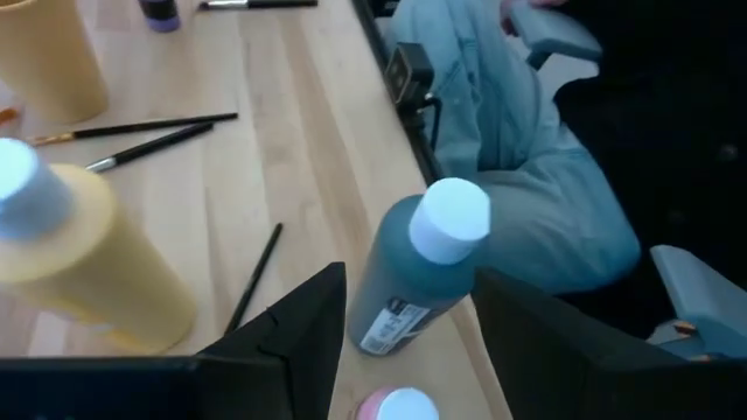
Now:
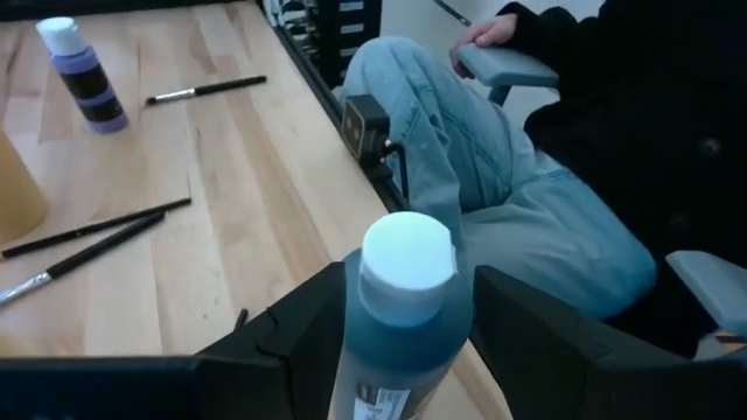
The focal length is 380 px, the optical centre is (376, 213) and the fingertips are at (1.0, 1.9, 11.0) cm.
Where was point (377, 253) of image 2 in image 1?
[435, 204]
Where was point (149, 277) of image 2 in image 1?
[199, 179]
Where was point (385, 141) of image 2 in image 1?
[426, 94]
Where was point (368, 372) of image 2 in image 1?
[402, 290]
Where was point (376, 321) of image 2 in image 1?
[416, 252]
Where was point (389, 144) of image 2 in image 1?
[429, 97]
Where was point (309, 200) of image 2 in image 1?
[346, 136]
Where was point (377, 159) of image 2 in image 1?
[414, 109]
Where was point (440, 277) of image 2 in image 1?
[474, 234]
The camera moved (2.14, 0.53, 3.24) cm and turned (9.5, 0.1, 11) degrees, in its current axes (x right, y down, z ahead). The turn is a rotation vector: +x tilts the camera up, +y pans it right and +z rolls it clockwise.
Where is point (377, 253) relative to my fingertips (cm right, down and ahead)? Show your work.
Match in image 1: (435, 204)
Lens distortion: small
With the camera's turn undone = (435, 204) rotated by (-9.5, -0.1, -11) degrees = (438, 256)
Parallax in x = 438 - 377 = 61 px
Pixels from centre = 438 - 376 = 62 px
Depth = (focal length * move right - pixels from centre * move ahead) / parallax = (380 * 2.14 - 62 * 3.24) / 61 = (813.2 - 200.88) / 61 = 612.32 / 61 = 10.0 cm
Right of the camera = (x - centre x) * depth / focal length = (377 - 376) * 10.0 / 380 = 0.0 cm
Down from the camera = (y - centre y) * depth / focal length = (253 - 213) * 10.0 / 380 = 1.1 cm
Offset = (right, down, depth) - fingertips = (0.0, 1.1, 10.0) - (1.0, 1.9, 11.0) = (-1.0, -0.8, -1.0) cm
Between the fingers? maybe
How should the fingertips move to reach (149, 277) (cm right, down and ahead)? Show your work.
Match in image 1: (199, 179)
Lens distortion: small
With the camera's turn undone = (199, 179) rotated by (-9.5, -0.1, -11) degrees = (200, 277)
Parallax in x = 200 - 149 = 51 px
Pixels from centre = 200 - 376 = -176 px
Depth = (focal length * move right - pixels from centre * move ahead) / parallax = (380 * 2.14 - (-176) * 3.24) / 51 = (813.2 - (-570.24)) / 51 = 1383.44 / 51 = 27.1 cm
Right of the camera ≈ -16.4 cm
Down from the camera ≈ 4.6 cm
Offset = (right, down, depth) - fingertips = (-16.4, 4.6, 27.1) - (1.0, 1.9, 11.0) = (-17.4, 2.7, 16.1) cm
Between the fingers? no
